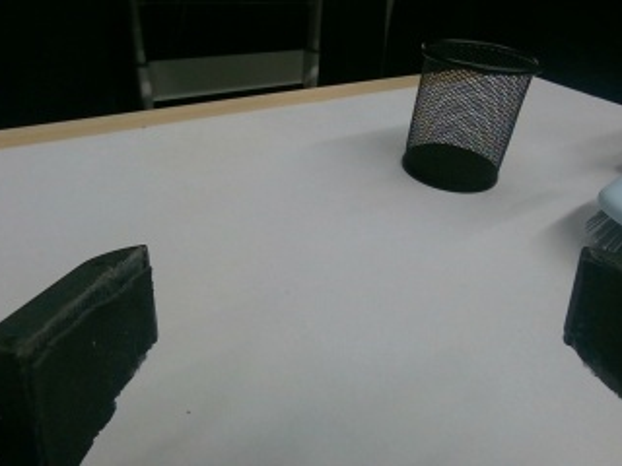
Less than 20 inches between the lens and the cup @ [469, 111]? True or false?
True.
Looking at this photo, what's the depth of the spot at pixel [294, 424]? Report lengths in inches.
6.9 inches.
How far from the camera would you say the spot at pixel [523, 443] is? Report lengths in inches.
6.8 inches.
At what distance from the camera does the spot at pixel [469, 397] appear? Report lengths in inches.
7.5 inches.
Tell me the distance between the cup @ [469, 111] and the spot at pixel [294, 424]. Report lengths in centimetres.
24.5 centimetres.
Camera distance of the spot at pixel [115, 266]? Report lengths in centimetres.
7.5 centimetres.
